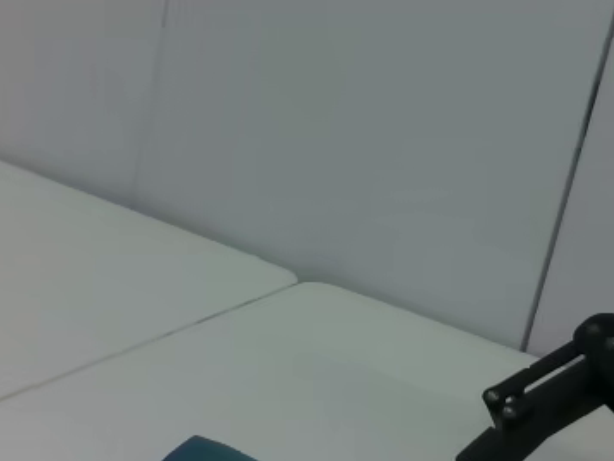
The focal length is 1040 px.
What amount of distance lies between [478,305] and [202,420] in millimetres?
323

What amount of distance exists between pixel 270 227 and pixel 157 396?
0.332 meters

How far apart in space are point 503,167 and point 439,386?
0.632 feet

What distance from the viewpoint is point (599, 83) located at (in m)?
0.775

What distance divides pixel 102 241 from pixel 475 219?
0.303 meters

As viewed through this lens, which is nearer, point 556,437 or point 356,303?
point 556,437

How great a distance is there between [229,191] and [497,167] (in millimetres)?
243

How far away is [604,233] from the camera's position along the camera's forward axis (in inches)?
31.08

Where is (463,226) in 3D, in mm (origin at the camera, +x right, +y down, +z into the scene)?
(123, -3, 837)

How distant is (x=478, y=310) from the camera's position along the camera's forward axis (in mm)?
842

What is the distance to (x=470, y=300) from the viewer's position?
0.844 metres

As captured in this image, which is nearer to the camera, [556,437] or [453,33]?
[556,437]

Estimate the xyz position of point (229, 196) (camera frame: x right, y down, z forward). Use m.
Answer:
(-0.069, -0.030, 0.932)

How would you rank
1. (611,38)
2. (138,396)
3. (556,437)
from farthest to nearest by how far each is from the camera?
(611,38) > (556,437) > (138,396)

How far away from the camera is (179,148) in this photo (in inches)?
37.29

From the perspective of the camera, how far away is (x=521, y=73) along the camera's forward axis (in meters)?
0.800

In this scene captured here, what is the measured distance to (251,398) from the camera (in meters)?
0.632

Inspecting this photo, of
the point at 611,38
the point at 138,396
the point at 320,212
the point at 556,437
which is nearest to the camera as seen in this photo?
the point at 138,396

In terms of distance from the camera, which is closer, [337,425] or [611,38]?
[337,425]

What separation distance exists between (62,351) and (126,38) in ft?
1.329

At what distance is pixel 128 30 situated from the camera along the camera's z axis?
951 mm

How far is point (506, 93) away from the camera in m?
0.807

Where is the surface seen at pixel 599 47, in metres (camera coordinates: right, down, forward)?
(0.209, -0.132, 0.774)
